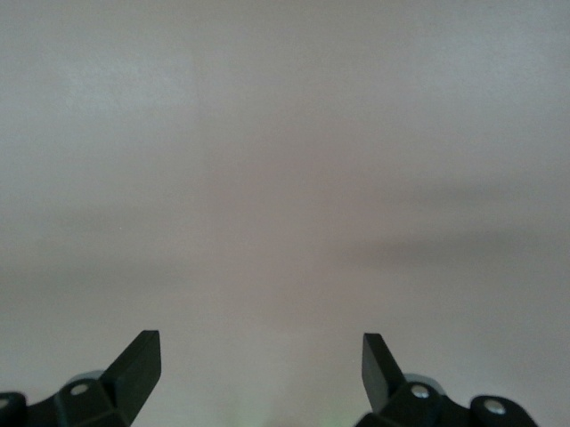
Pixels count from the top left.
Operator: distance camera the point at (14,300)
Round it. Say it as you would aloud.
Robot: fifty-six centimetres
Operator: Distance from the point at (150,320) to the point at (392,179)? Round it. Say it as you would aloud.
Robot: forty-four centimetres
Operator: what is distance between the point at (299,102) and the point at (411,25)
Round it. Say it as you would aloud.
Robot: seventeen centimetres
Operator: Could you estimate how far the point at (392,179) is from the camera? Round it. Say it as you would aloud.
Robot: forty-nine centimetres
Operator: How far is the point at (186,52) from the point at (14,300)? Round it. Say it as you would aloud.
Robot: forty-eight centimetres
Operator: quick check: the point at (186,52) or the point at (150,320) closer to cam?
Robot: the point at (186,52)
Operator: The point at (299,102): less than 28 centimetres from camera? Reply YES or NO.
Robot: NO
